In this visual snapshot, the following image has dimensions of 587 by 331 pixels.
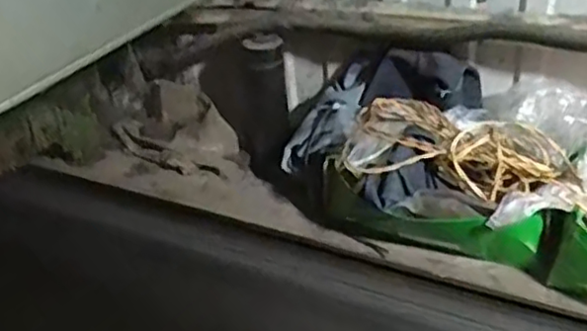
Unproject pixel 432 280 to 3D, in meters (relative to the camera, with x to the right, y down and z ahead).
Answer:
(0.197, 0.163, 0.956)

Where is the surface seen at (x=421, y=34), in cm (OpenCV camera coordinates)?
(17.9, -18.4, 93.6)

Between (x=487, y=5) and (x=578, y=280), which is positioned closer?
(x=578, y=280)

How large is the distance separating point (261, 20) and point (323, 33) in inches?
4.91

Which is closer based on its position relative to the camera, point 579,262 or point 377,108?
point 579,262

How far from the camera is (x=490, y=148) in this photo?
886mm

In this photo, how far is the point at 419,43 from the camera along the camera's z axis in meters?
0.959

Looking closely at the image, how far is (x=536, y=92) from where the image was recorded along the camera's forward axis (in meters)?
0.917

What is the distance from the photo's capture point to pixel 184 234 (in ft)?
4.037

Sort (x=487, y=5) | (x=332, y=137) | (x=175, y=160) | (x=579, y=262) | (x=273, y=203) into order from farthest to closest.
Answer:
(x=175, y=160), (x=273, y=203), (x=332, y=137), (x=487, y=5), (x=579, y=262)

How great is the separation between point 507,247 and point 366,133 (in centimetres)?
24.5

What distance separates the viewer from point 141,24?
0.736 m

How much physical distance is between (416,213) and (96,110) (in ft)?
4.188

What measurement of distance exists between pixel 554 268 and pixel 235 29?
626mm

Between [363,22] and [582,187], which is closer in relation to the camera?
[582,187]

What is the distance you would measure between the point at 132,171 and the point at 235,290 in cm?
50.1

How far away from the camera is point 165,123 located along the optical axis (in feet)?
5.237

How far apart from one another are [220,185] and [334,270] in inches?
17.00

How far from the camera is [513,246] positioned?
0.893m

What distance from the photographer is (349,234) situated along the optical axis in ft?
3.379

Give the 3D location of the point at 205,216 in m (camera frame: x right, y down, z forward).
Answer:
(-0.159, 0.092, 1.192)

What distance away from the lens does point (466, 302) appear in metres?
0.934

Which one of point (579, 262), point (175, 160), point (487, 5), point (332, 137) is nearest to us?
point (579, 262)
